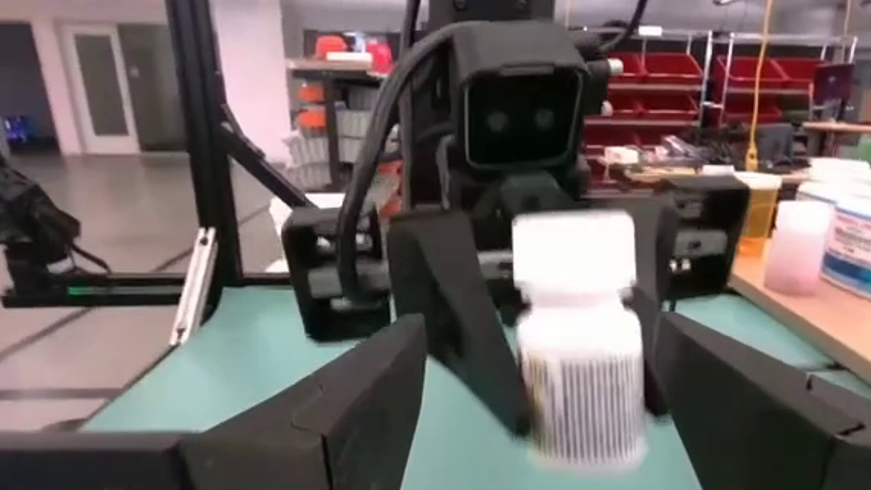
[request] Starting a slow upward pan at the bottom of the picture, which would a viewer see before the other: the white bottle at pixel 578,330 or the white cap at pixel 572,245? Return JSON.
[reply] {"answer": "the white bottle"}
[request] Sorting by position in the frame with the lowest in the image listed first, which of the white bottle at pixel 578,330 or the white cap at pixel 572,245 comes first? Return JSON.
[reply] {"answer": "the white bottle"}
